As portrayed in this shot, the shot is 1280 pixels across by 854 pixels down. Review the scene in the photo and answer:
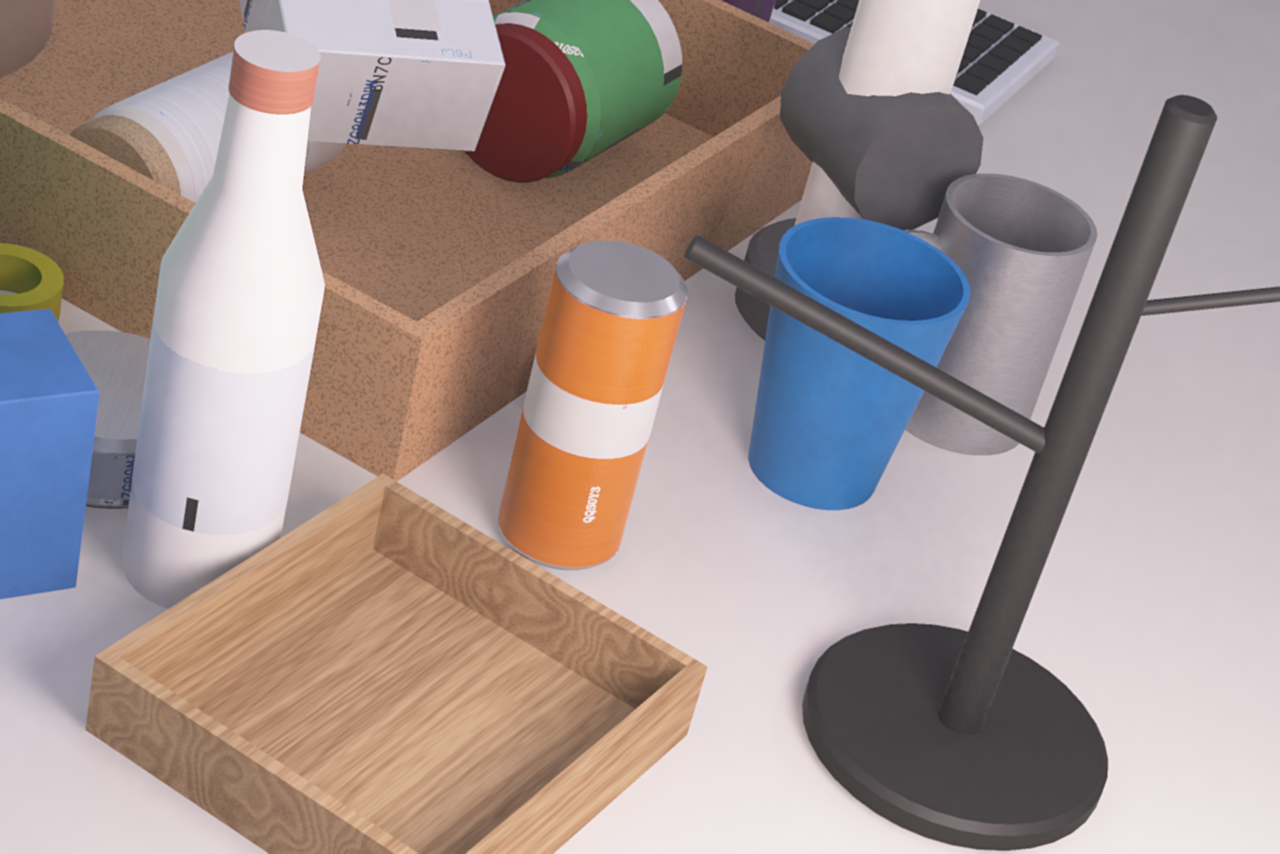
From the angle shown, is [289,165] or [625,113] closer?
[289,165]

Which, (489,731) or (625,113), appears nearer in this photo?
(489,731)

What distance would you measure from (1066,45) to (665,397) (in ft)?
1.810

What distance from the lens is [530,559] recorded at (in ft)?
3.517

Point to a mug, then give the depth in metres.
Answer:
(1004,299), 1.168 metres

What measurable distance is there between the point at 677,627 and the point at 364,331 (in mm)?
178

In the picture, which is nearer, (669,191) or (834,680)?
(834,680)

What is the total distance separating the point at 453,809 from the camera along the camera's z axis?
0.940m

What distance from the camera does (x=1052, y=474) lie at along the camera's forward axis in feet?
3.120

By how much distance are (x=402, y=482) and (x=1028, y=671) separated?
0.901 ft

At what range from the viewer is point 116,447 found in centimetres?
102.4

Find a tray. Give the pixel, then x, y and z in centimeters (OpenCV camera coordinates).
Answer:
(394,691), at (-9.4, 10.1, 98.6)

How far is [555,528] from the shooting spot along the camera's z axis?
1.059m

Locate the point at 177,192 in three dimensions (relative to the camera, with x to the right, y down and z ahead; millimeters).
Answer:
(-208, -106, 1165)

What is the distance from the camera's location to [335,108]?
1201 millimetres

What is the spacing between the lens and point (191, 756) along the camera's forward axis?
0.909 meters

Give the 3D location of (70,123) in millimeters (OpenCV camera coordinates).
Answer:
(-282, -150, 1280)

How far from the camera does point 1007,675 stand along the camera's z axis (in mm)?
1059

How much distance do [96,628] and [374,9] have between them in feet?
1.166
